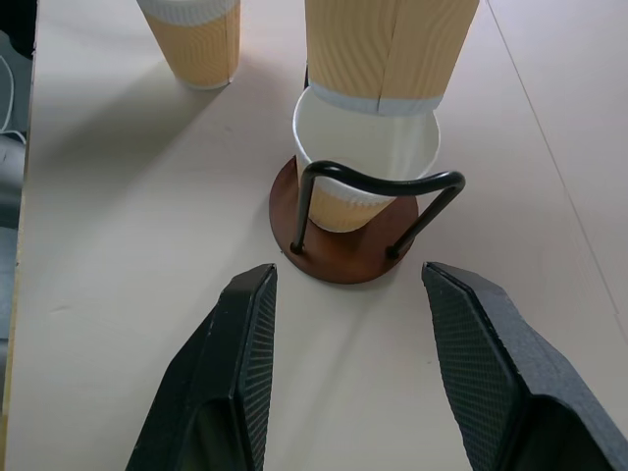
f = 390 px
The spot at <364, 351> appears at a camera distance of 24.5 cm.
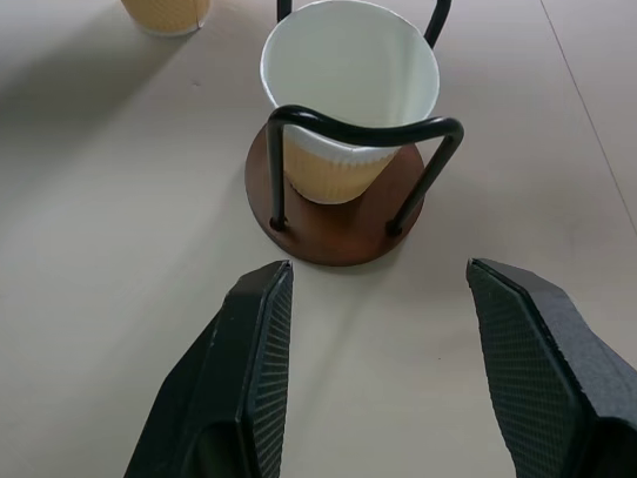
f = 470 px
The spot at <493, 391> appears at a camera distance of 9.0 cm.
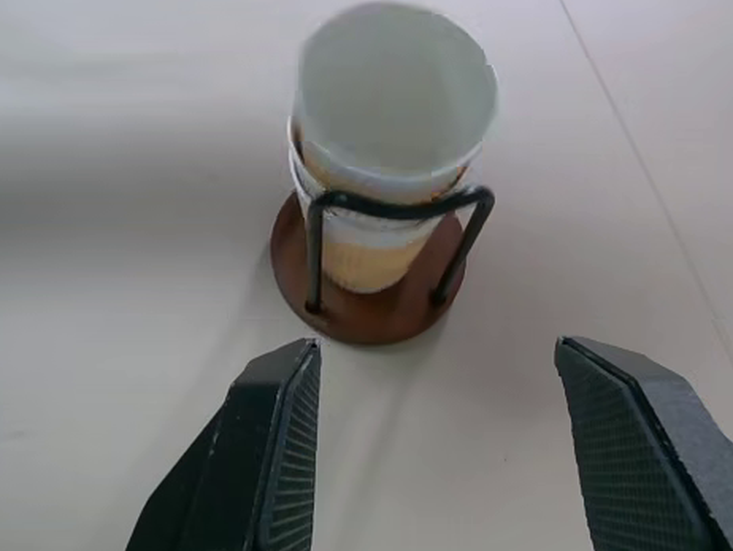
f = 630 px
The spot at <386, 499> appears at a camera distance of 28.9 cm.
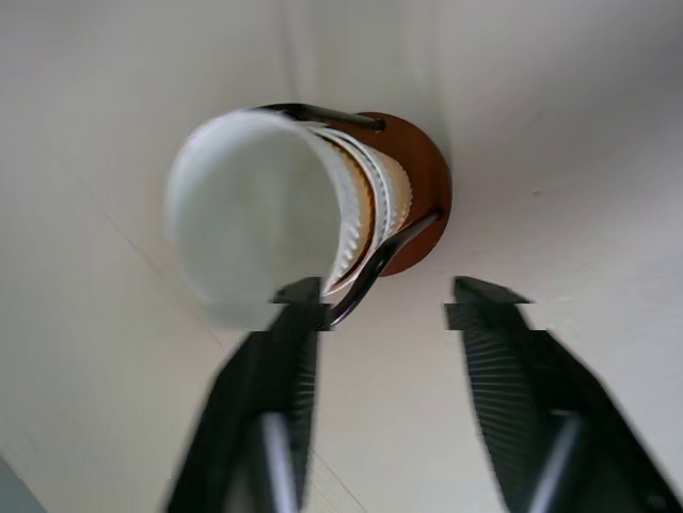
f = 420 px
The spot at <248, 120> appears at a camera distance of 14.8 cm.
